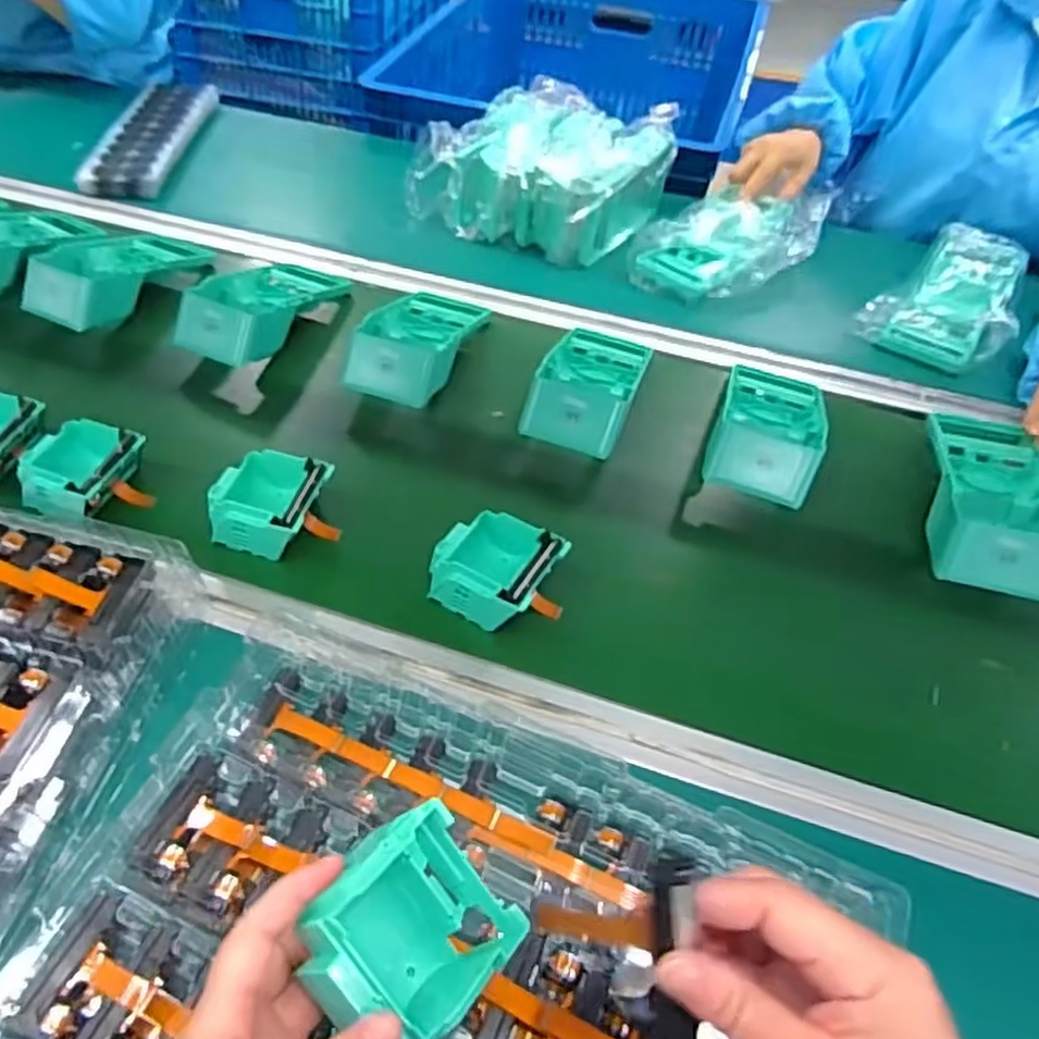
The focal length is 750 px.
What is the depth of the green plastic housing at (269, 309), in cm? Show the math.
Edge pixels: (173, 329), (350, 294)
Real span ~ 17.0 cm
Apparent span = sqrt((350 - 173)**2 + (329 - 294)**2) = 180 px
Depth = focal length * real span / apparent span = 750 * 17.0 / 180 = 70.8 cm
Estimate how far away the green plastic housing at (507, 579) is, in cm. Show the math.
Edge pixels: (431, 555), (568, 554)
Real span ~ 9.5 cm
Apparent span = sqrt((568 - 431)**2 + (555 - 554)**2) = 137 px
Depth = focal length * real span / apparent span = 750 * 9.5 / 137 = 52.0 cm
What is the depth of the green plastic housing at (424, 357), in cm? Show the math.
Edge pixels: (346, 388), (488, 311)
Real span ~ 14.9 cm
Apparent span = sqrt((488 - 346)**2 + (388 - 311)**2) = 162 px
Depth = focal length * real span / apparent span = 750 * 14.9 / 162 = 69.0 cm
